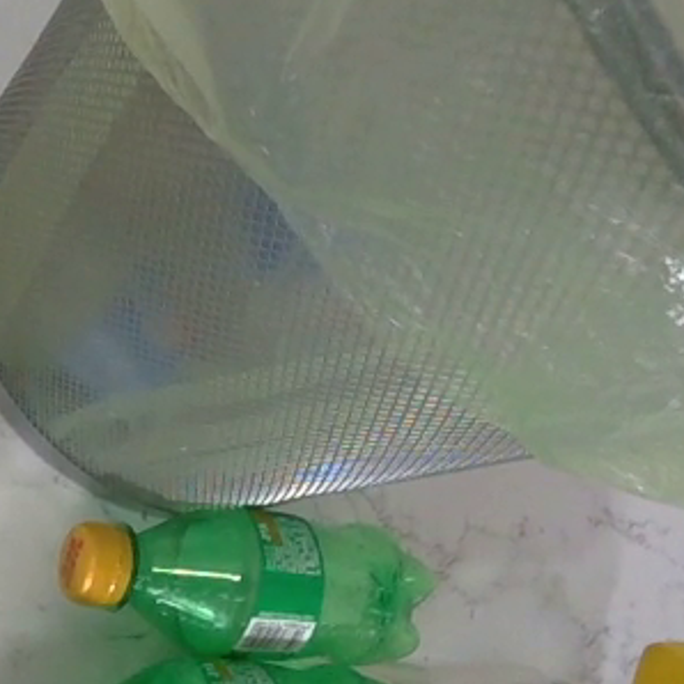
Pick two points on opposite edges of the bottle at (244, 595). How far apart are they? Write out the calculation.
Actual size ≈ 5.3 cm
Edge pixels: (242, 652), (249, 510)
Size in the image = √((249 - 242)² + (652 - 510)²) = 142 px
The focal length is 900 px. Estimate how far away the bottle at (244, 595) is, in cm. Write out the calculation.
Distance = focal length · actual size / size in the image = 900 · 5.3 / 142 = 33.6 cm
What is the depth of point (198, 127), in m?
0.209
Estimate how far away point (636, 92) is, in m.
0.129
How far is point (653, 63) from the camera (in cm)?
12.8
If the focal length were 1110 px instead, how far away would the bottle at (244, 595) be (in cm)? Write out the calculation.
Distance = focal length · actual size / size in the image = 1110 · 5.3 / 142 = 41.4 cm
